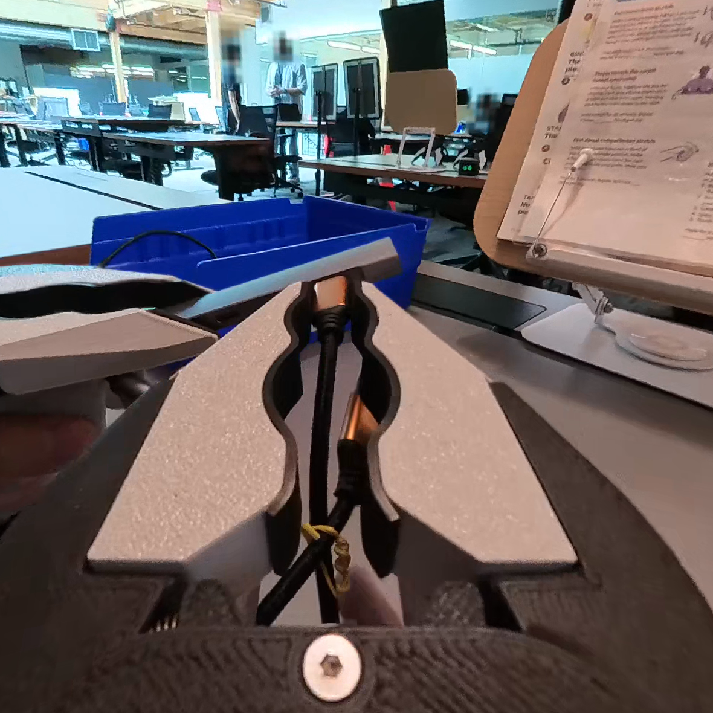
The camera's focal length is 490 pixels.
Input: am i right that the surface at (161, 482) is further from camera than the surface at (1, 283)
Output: No.
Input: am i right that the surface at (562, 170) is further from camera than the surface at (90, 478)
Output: Yes.
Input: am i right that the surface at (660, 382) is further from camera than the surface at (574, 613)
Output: Yes.
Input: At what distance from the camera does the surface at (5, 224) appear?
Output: Approximately 30.1in.
